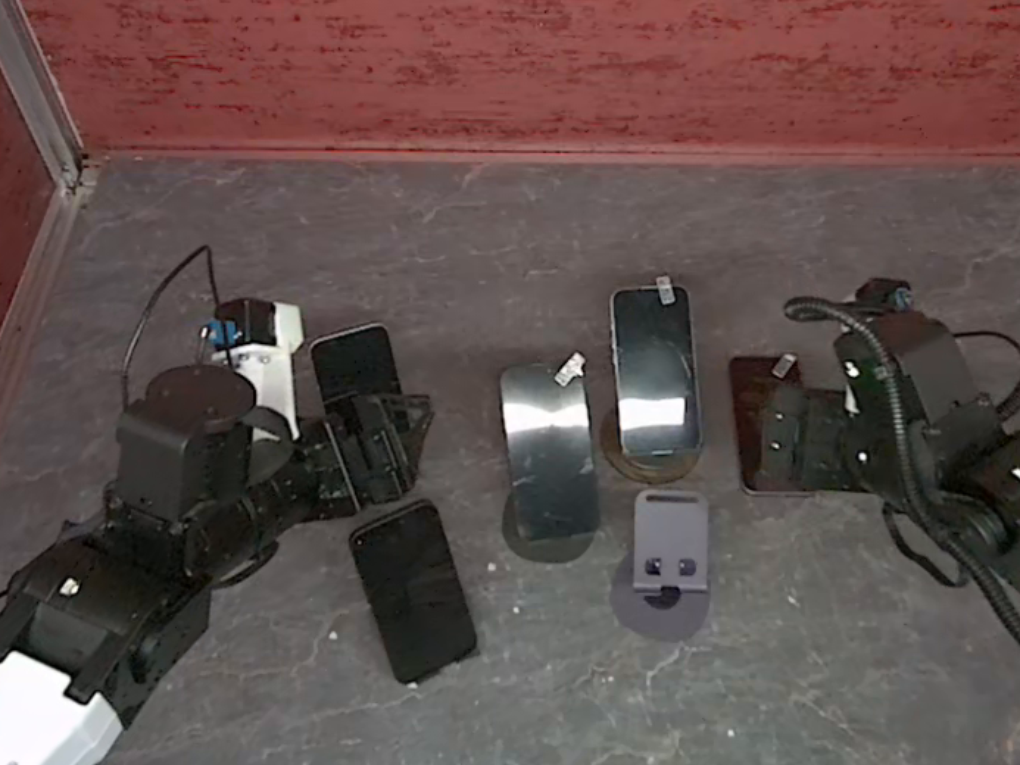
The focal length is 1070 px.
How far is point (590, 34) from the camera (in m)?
1.127
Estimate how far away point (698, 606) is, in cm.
90.6
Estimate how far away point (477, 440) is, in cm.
100.7
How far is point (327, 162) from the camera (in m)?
1.235
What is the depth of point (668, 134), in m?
1.243
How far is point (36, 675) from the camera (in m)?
0.496
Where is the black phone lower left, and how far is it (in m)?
(411, 555), 0.817 m
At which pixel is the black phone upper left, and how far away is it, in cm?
(345, 365), 91.2 cm
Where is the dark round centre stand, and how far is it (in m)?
(554, 550), 0.924 m
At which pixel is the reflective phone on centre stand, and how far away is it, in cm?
(552, 512), 88.5 cm
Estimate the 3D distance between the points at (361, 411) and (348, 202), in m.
0.565
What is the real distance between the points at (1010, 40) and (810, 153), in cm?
24.6
